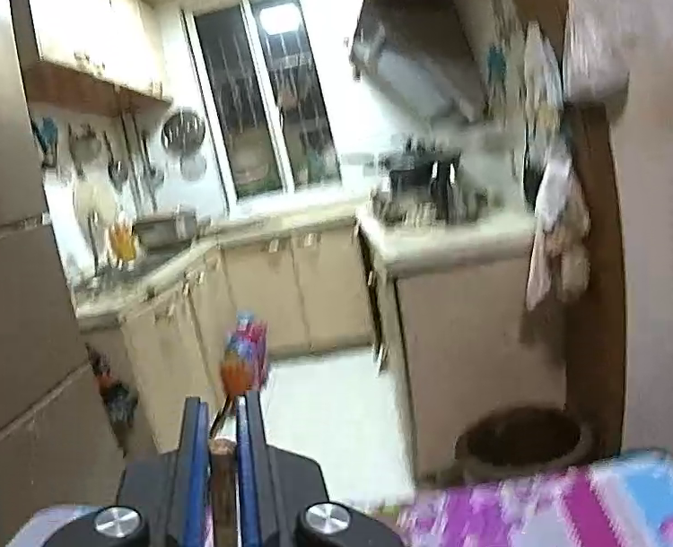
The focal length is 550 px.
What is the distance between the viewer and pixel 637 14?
1.137 meters

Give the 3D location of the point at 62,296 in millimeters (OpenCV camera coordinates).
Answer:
(-602, 51, 1111)

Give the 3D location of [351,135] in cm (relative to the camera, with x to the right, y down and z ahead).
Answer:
(11.0, -86.1, 340.3)

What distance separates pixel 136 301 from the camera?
67.59 inches

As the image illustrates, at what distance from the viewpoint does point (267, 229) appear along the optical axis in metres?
3.026

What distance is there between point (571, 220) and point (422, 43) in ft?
3.510

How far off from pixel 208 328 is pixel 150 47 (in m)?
1.702

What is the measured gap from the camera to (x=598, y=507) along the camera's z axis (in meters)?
0.476

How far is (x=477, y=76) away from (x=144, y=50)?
72.08 inches

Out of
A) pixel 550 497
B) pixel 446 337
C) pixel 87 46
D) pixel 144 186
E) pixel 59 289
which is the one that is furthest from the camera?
pixel 144 186

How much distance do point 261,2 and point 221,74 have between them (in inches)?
22.07

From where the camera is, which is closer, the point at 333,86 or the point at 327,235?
the point at 327,235

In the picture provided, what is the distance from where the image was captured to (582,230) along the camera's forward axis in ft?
4.240

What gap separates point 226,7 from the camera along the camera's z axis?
3229mm

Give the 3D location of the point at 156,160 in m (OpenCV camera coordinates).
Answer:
(-1.116, -0.724, 3.290)

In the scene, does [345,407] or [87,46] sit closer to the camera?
[87,46]

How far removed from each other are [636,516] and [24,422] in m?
0.994

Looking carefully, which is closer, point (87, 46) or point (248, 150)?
point (87, 46)

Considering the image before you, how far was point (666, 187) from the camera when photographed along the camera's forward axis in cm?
122.1

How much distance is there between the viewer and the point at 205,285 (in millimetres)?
2543

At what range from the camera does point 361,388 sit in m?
2.631

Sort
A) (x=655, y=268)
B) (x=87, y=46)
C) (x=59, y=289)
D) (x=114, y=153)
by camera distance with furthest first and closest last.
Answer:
(x=114, y=153)
(x=87, y=46)
(x=655, y=268)
(x=59, y=289)

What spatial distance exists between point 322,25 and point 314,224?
53.01 inches
